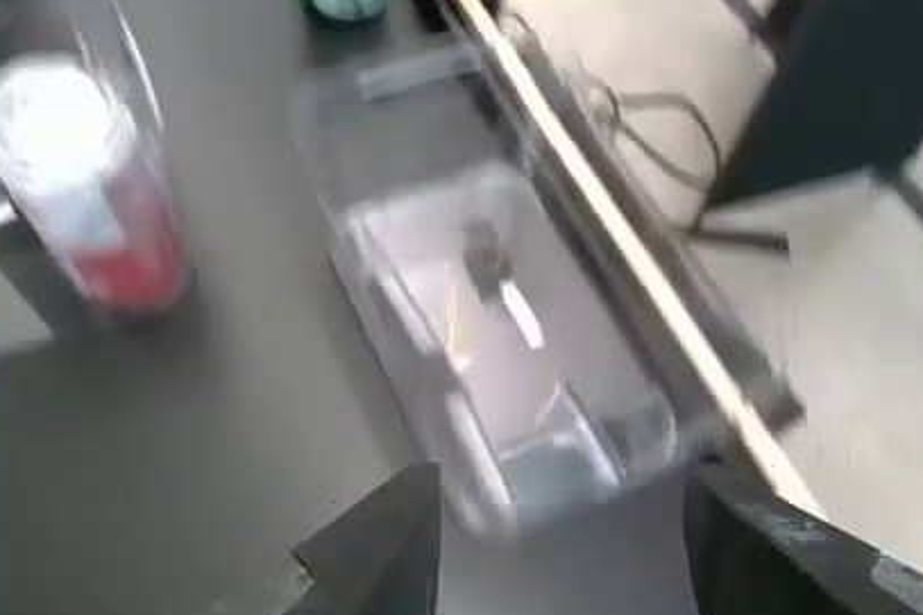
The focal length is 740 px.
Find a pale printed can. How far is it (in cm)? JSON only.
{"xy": [75, 159], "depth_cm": 32.5}
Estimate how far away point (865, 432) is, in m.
1.420
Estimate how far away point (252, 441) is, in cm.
40.6
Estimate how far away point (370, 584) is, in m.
0.069
